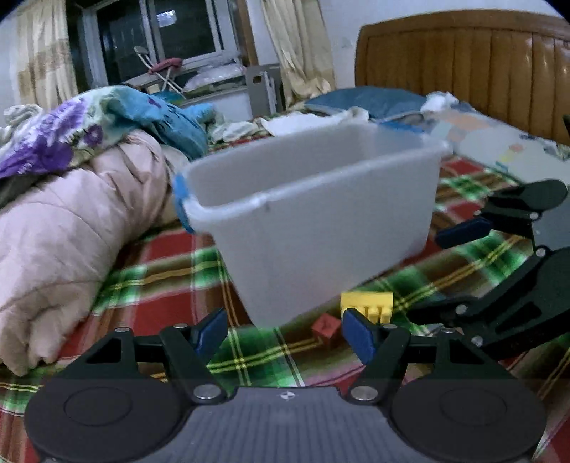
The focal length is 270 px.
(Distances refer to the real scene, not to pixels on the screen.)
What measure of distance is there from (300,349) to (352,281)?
91 mm

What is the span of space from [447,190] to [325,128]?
0.270m

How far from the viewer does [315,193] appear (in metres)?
0.184

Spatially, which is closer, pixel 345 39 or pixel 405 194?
pixel 405 194

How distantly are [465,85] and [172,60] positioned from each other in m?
2.214

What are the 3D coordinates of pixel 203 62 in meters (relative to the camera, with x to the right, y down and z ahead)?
(-0.765, -1.802, 1.961)

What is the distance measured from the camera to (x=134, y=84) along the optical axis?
6.125ft

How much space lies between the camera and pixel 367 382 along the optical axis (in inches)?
2.48

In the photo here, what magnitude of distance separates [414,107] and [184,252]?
3.116ft

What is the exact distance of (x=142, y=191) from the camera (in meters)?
0.407

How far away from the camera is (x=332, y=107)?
107.0 centimetres

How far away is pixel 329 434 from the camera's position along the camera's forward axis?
0.045 metres

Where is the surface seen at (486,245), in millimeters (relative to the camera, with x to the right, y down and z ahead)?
(277, -10, 288)

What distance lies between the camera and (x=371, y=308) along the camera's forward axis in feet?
0.746

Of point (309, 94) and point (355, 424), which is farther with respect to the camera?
point (309, 94)

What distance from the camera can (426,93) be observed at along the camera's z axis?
36.70 inches

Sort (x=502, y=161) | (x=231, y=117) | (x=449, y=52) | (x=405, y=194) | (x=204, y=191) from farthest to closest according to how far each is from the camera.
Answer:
(x=231, y=117) > (x=449, y=52) > (x=502, y=161) > (x=204, y=191) > (x=405, y=194)

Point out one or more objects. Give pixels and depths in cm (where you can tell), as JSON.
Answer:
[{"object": "cube", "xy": [326, 326], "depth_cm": 22.3}, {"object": "brick", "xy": [367, 305], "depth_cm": 22.9}, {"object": "white plastic container", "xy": [321, 228], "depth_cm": 21.0}, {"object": "wooden headboard", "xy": [481, 64]}]
